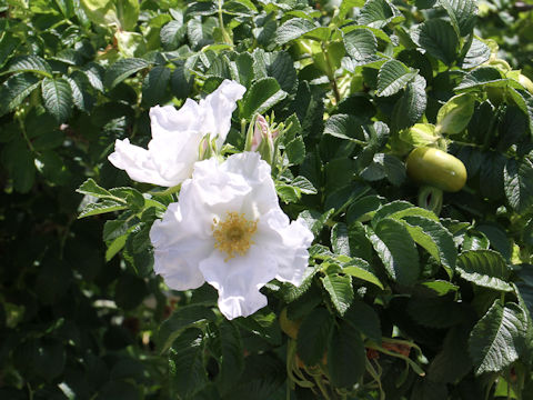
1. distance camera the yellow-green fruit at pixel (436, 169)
About 50.3 cm from the camera.
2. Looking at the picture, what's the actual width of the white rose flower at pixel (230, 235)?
It measures about 6.0 cm.
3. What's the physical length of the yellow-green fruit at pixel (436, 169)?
It's about 3.0 cm long.
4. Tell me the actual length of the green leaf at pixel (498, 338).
Looks like 3.6 cm.
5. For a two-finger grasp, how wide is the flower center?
Probably around 1.9 cm.
